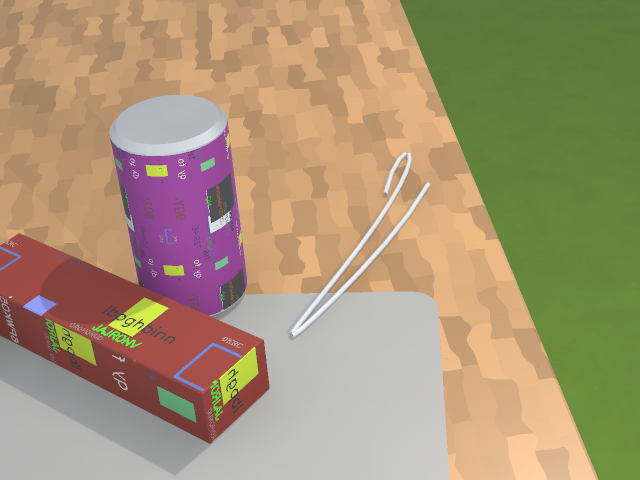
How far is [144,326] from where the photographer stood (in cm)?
58.6

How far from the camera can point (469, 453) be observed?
0.544 metres

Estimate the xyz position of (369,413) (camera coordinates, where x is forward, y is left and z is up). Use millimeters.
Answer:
(572, -26, -92)

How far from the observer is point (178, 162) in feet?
1.901

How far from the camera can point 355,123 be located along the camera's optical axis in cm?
83.7

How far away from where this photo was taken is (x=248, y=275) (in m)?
0.681

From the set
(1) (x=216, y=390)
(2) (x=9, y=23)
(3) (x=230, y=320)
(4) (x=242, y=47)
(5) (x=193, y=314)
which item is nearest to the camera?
(1) (x=216, y=390)

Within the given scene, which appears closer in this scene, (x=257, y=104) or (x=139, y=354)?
(x=139, y=354)

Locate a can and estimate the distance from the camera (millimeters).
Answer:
[181, 200], 593 millimeters

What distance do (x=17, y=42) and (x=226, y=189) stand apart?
48.5 centimetres

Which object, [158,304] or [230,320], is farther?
[230,320]

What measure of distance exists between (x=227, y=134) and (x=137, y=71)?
36.4cm

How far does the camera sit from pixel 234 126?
0.845m

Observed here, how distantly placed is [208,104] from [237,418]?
178 mm

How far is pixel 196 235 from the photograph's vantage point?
0.608 m

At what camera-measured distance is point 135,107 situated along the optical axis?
61.4 cm

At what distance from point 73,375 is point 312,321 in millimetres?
141

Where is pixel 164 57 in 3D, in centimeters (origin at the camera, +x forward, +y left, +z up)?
(95.9, 13.9, 16.3)
